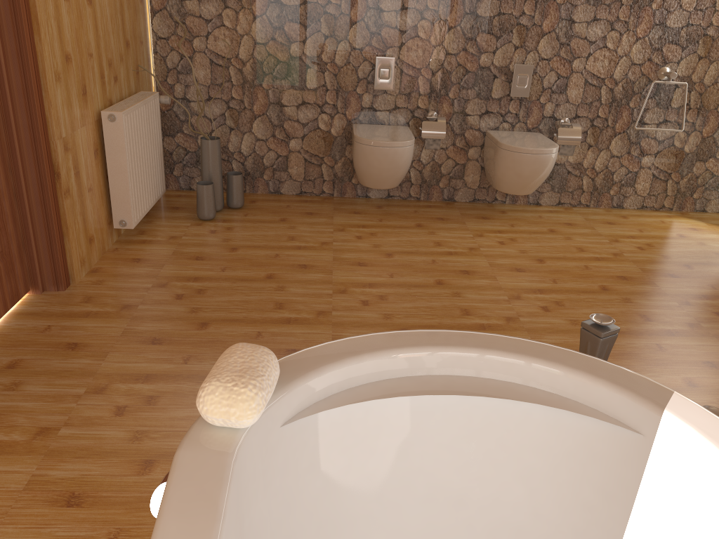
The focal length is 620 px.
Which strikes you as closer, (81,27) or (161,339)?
(161,339)

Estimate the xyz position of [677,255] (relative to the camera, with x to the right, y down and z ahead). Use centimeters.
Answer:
(184, -8, 361)

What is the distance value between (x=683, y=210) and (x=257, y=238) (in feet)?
9.84

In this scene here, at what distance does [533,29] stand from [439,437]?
3359 millimetres

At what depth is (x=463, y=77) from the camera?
13.0 ft

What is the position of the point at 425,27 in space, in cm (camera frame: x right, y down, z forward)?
(41, -149, 384)

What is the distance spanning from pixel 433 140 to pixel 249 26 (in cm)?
133

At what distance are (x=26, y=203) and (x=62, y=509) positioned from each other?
1.43 metres

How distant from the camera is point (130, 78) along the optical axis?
350 cm

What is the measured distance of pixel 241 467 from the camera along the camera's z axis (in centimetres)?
88

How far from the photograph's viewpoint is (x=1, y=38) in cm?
233

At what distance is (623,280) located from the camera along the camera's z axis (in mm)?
3229

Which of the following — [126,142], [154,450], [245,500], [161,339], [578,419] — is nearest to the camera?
[245,500]

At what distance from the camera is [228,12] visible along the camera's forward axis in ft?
12.4

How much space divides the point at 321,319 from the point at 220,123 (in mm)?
1936

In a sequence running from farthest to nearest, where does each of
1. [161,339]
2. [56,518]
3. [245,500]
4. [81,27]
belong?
[81,27] > [161,339] > [56,518] > [245,500]

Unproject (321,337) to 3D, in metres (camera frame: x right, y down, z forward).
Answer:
(-0.15, 0.28, 2.52)

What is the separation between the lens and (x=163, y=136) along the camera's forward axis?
405 cm

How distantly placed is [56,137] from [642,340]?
2.60 meters

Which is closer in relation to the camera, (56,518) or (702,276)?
(56,518)

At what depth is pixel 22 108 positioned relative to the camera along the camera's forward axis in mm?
2445

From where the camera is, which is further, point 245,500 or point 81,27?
point 81,27

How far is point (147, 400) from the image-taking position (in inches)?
82.0
